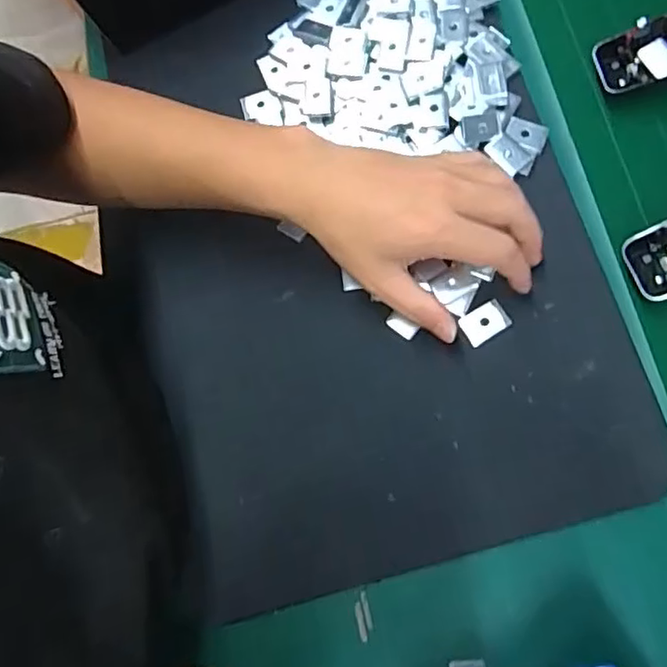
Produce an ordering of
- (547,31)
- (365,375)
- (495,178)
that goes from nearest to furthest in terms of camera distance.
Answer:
1. (495,178)
2. (365,375)
3. (547,31)

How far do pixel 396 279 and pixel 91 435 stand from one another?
171 millimetres

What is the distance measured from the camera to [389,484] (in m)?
0.370

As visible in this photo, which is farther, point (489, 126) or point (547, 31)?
point (547, 31)

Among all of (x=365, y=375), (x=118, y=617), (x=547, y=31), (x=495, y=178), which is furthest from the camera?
(x=547, y=31)

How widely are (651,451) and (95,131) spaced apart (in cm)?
37.1

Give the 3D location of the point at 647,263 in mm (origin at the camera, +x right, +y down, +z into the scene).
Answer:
(204, -45, 367)

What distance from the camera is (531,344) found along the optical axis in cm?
36.6

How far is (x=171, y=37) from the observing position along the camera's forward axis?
0.459m

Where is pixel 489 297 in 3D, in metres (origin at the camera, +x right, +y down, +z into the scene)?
(0.101, -0.023, 0.375)

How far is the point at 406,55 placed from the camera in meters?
0.401

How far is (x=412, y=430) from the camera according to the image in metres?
0.375

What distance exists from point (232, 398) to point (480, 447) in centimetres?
15.9

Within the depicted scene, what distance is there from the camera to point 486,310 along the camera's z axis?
0.373 meters

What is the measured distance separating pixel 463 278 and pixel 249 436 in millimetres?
168

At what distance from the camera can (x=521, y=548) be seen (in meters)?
0.355

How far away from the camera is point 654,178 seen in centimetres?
40.8

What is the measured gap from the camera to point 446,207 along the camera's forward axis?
313mm

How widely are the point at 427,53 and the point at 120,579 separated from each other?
36.6 cm

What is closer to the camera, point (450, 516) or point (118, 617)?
point (118, 617)

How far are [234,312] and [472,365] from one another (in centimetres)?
16.0

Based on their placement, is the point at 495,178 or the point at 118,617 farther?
the point at 495,178

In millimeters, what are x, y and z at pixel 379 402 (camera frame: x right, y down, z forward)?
(30, 42, 382)
